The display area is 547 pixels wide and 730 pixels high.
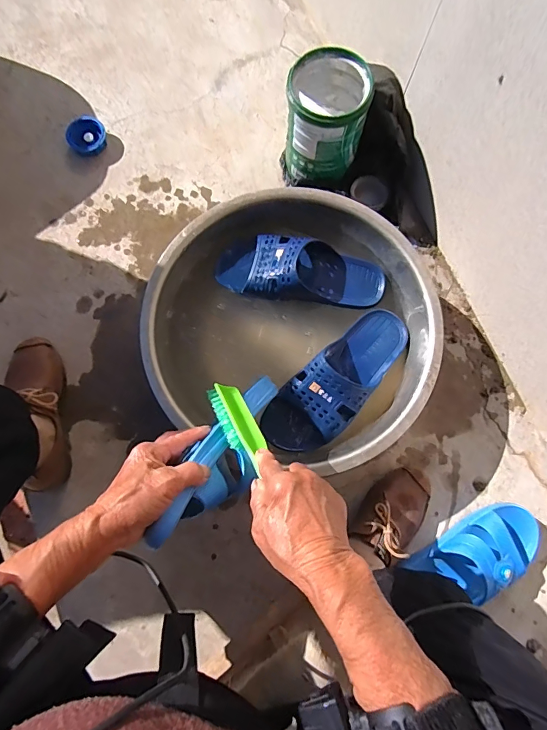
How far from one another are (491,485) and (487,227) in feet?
1.315

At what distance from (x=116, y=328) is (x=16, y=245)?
24.1 centimetres

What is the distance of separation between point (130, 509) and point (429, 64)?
690mm

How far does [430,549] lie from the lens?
0.595 metres

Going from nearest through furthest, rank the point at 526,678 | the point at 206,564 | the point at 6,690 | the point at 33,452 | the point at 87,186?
the point at 6,690 < the point at 526,678 < the point at 33,452 < the point at 206,564 < the point at 87,186

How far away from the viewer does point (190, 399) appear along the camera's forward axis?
55.2cm

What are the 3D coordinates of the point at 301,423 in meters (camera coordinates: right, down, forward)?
(0.040, 0.082, 0.556)

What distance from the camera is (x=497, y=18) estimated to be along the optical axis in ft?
1.474

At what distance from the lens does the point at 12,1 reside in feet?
2.734

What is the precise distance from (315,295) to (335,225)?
0.117 meters

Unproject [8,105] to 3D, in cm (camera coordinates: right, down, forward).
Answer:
(-52.6, -51.5, 78.9)

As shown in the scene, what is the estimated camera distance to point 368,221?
0.588 m

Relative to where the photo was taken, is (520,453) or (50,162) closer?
(520,453)

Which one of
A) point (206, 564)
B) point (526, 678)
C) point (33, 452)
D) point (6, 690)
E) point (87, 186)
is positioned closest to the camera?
point (6, 690)

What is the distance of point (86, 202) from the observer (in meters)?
0.736

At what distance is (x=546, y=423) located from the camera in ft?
2.058

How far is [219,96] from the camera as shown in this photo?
30.89 inches

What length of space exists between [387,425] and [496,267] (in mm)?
294

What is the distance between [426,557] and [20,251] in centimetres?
84.2

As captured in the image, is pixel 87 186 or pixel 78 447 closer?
pixel 78 447

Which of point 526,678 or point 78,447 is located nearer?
point 526,678

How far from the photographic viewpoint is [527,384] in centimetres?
63.4

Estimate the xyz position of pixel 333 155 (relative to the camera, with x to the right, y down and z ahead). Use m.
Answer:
(0.098, -0.344, 0.652)
